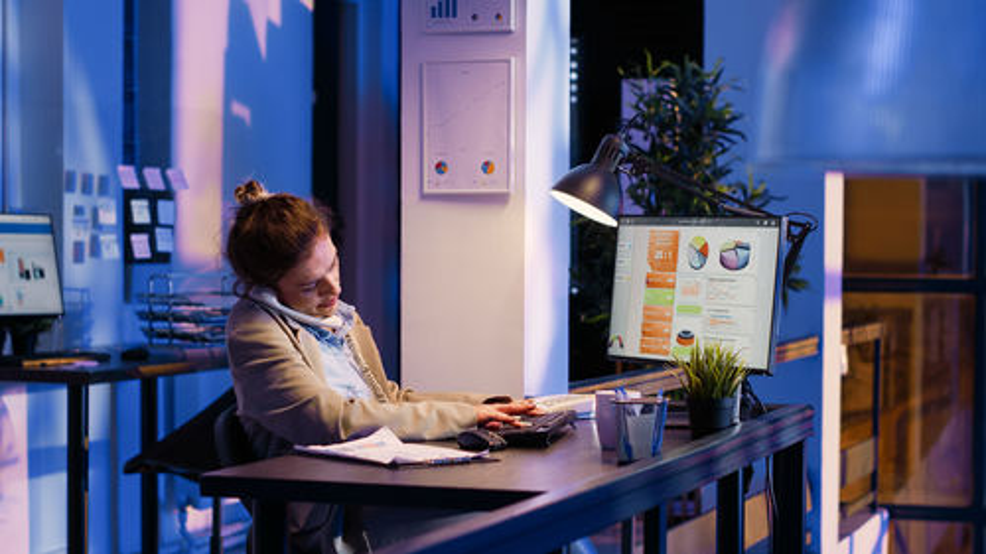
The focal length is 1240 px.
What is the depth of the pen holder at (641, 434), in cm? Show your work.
Edge pixels: (641, 397), (641, 459)
True size ≈ 10.8 cm
Size in the image = 459 - 397 = 62 px
Distance from the camera = focal length · true size / size in the image = 1240 · 10.8 / 62 = 216.0 cm
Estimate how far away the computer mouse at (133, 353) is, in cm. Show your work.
Edge pixels: (120, 355), (149, 353)
True size ≈ 10.0 cm
Size in the image = √((149 - 120)² + (355 - 353)²) = 29 px
Distance from the camera = focal length · true size / size in the image = 1240 · 10.0 / 29 = 427.6 cm
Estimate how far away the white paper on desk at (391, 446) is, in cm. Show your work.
Edge pixels: (296, 450), (485, 452)
True size ≈ 33.2 cm
Size in the image = √((485 - 296)² + (452 - 450)²) = 189 px
Distance from the camera = focal length · true size / size in the image = 1240 · 33.2 / 189 = 217.8 cm
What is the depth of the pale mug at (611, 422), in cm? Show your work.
Edge pixels: (614, 390), (614, 450)
True size ≈ 10.9 cm
Size in the image = 450 - 390 = 60 px
Distance from the camera = focal length · true size / size in the image = 1240 · 10.9 / 60 = 225.3 cm
